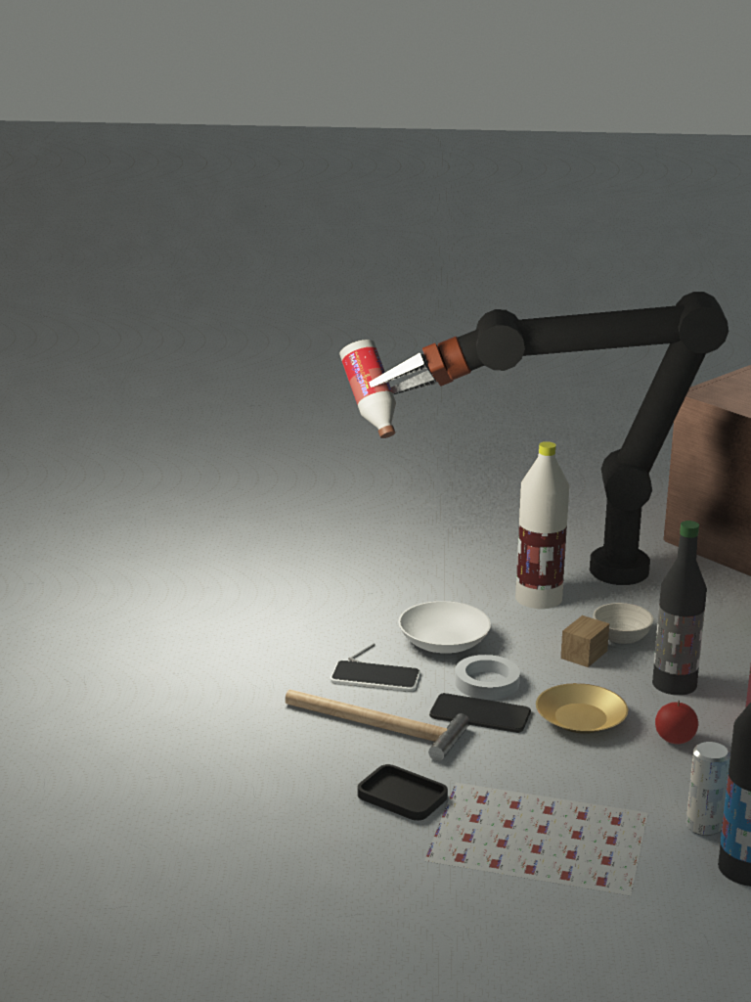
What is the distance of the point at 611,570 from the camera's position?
10.664 ft

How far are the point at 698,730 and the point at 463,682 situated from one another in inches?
15.55

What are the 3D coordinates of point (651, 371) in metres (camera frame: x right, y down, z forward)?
(0.707, -0.332, 4.370)

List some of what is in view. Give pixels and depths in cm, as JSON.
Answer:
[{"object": "bowl", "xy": [444, 626], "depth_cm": 308.9}, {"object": "can", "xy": [708, 788], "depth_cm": 248.1}]

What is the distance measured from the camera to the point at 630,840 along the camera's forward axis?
98.68 inches

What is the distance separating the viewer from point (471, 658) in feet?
9.673

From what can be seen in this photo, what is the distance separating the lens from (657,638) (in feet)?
9.448

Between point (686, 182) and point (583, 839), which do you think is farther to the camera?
point (686, 182)

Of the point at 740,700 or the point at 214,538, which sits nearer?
the point at 740,700

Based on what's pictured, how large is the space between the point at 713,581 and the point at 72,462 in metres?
1.431

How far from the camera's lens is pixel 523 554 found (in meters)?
3.143

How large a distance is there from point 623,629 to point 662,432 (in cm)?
37.4

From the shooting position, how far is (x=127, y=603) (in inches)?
124.83

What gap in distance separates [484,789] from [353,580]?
73.6cm

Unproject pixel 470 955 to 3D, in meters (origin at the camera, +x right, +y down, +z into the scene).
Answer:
(0.127, 0.603, 2.265)

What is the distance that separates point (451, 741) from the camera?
106.69 inches

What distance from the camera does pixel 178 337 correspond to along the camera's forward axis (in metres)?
4.573
